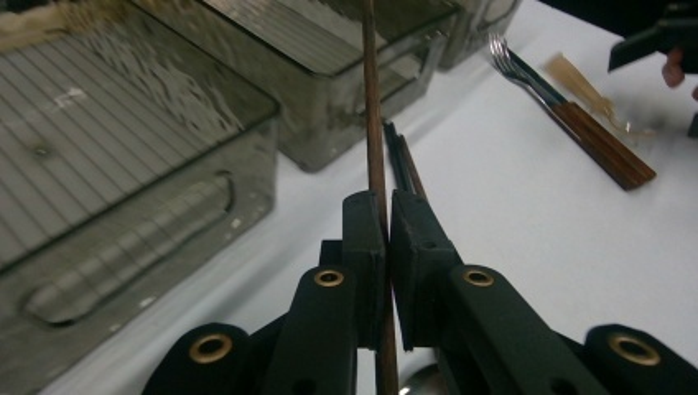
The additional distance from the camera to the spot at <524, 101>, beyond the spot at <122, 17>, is 124 mm.
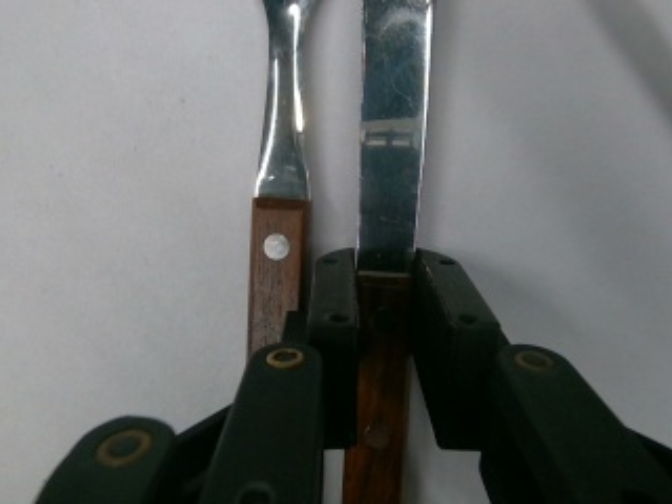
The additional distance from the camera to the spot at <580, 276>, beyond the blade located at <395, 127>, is 21 mm.
